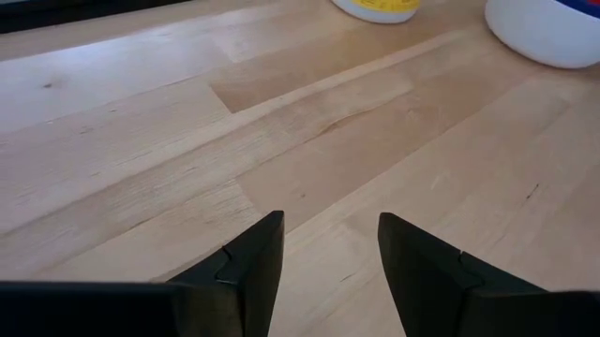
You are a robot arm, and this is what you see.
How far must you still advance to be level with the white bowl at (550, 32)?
About 22.7 centimetres.

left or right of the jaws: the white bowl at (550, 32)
Right.

